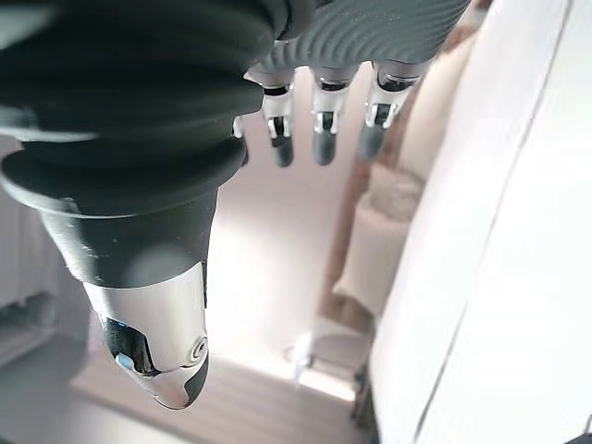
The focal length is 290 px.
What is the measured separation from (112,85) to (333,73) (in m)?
0.09

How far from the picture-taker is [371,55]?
9.1 centimetres

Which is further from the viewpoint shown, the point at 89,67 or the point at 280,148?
the point at 280,148

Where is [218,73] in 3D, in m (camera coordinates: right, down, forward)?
(-0.012, -0.031, 0.056)

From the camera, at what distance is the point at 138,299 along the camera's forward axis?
0.07 metres

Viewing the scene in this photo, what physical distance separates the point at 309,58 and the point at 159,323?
0.306 ft

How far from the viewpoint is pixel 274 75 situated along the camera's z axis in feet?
0.38

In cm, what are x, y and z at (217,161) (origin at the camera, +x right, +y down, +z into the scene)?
(-1.4, -1.6, 6.3)

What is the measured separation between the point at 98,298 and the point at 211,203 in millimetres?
37

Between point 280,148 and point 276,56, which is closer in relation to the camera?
point 276,56

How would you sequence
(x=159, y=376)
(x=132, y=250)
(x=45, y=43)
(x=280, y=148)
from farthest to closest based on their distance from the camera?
(x=280, y=148)
(x=159, y=376)
(x=132, y=250)
(x=45, y=43)

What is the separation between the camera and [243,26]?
2.09 inches

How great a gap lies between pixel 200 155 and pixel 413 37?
69 millimetres

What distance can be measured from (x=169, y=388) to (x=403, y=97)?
0.16 meters

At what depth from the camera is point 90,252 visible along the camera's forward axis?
0.06m

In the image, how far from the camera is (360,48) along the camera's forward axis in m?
0.09

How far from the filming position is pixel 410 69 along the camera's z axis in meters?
0.10

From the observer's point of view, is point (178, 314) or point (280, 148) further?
point (280, 148)

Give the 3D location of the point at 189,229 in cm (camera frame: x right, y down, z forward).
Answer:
(-2.2, -0.2, 6.8)

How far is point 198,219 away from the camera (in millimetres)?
69

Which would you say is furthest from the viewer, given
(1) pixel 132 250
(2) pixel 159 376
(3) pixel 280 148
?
(3) pixel 280 148

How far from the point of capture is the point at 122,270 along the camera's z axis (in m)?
0.07
